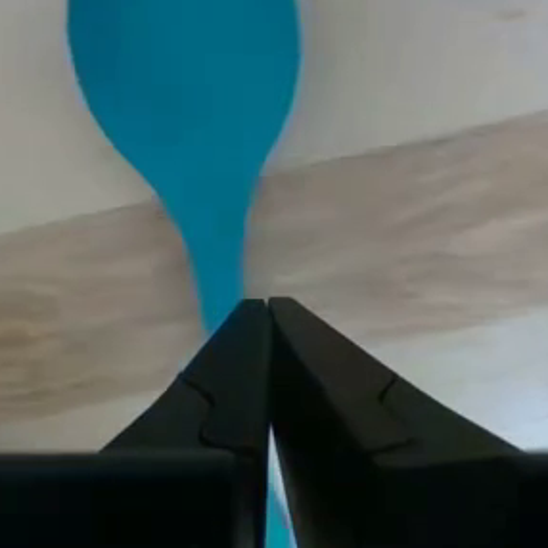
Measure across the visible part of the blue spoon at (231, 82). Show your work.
Actual size ≈ 3.7 cm
Edges: (115, 144), (300, 46)
Size in the image = √((300 - 115)² + (144 - 46)²) = 209 px
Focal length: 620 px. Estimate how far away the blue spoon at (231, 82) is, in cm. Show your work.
Depth = focal length · actual size / size in the image = 620 · 3.7 / 209 = 11.0 cm
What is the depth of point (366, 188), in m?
0.121
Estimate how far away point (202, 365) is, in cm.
7.8
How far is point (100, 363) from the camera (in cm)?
13.9
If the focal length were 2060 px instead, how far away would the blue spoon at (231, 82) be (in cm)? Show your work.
Depth = focal length · actual size / size in the image = 2060 · 3.7 / 209 = 36.5 cm
